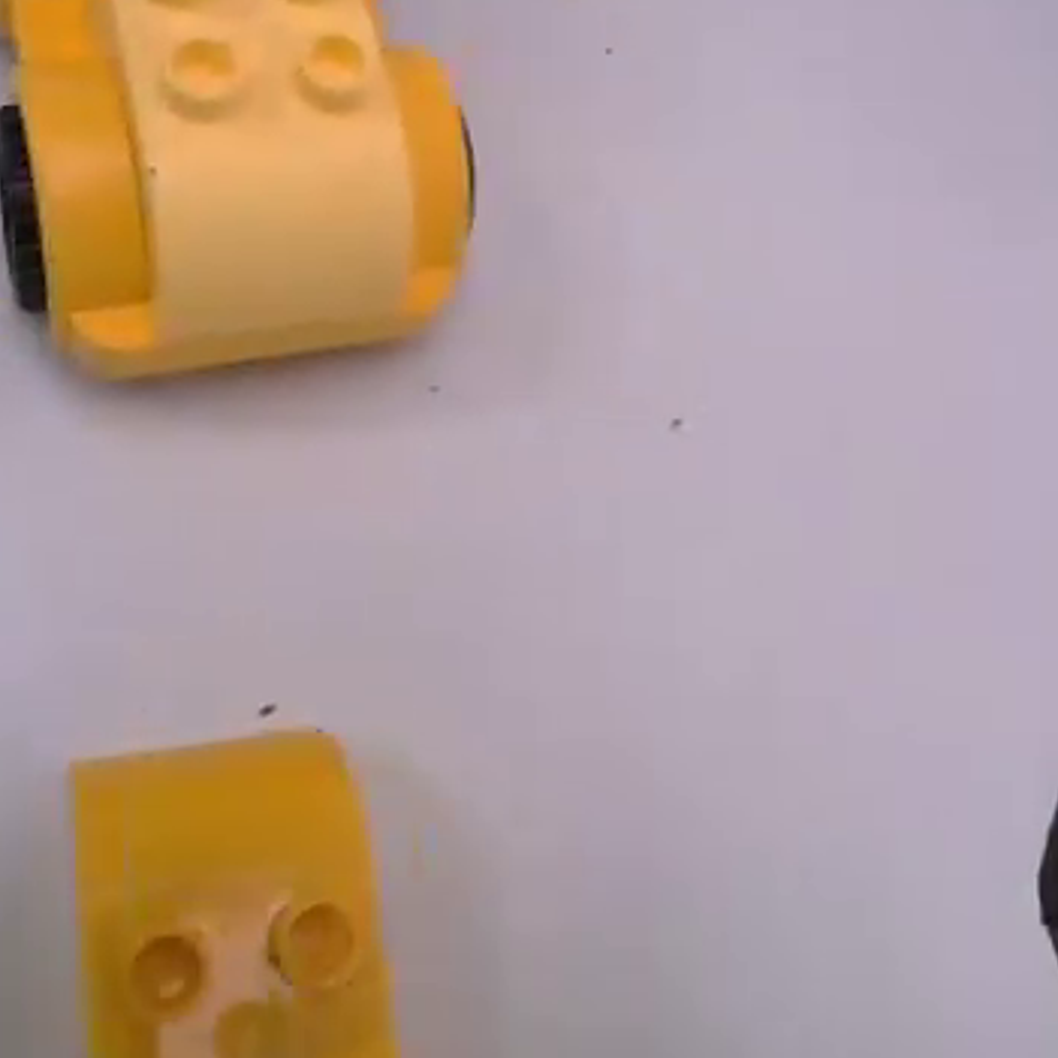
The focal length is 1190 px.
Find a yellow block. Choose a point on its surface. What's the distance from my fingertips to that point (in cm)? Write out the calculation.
Where the fingertips would meet: pixel (473, 842), depth ≈ 9.5 cm
Yellow block: pixel (230, 908), depth ≈ 12.2 cm
Ahead = object depth - fingertip depth = 12.2 - 9.5 = 2.7 cm
Right of the fingertips ≈ -2.5 cm
Down from the fingertips ≈ 1.7 cm
Straight-line distance = sqrt(ahead^2 + right^2 + down^2) = sqrt(2.7^2 + (-2.5)^2 + 1.7^2) = 4.1 cm
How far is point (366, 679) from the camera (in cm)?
15.9
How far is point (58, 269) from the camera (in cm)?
14.1
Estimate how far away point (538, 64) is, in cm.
20.7
